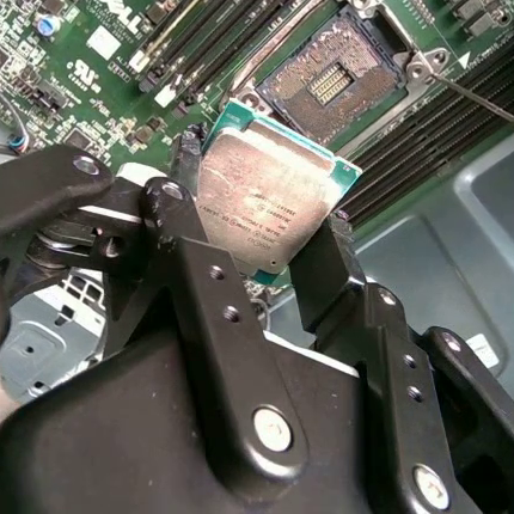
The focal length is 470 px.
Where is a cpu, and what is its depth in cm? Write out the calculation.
Pixel: (273, 196)
Edge pixels: (200, 162), (316, 229)
Span in pixels = sqrt((316 - 200)^2 + (229 - 162)^2) = 134 px
Physical span ≈ 4.2 cm
Depth = focal length * physical span / span in pixels = 470 * 4.2 / 134 = 14.7 cm
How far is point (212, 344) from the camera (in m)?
0.071
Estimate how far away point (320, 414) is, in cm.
7.7
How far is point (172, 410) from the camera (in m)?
0.066
